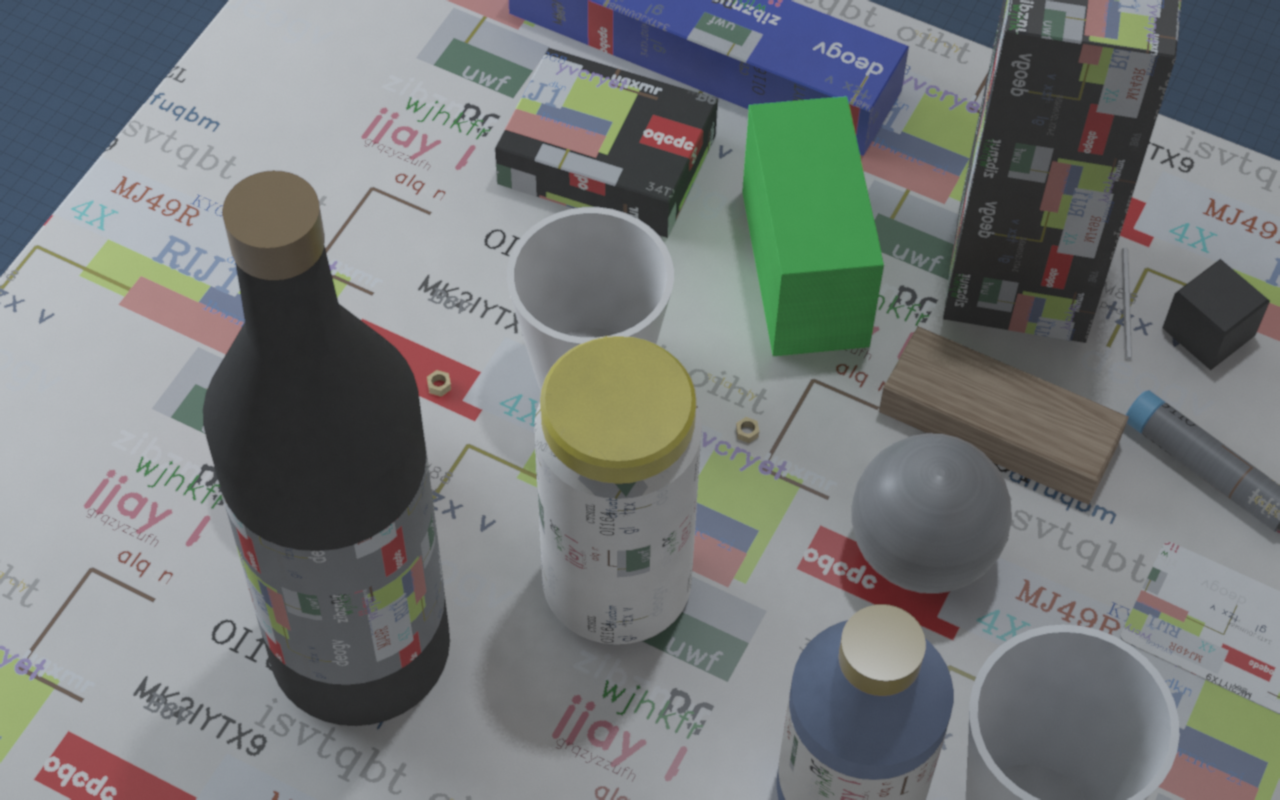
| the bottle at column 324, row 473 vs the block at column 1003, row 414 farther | block |
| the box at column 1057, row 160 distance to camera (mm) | 947 |
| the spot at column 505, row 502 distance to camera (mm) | 1003 |
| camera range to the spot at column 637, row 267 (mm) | 1006 |
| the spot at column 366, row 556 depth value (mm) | 831 |
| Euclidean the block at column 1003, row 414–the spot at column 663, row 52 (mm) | 255 |
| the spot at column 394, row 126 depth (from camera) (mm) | 1114 |
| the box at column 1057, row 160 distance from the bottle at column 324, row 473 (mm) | 347 |
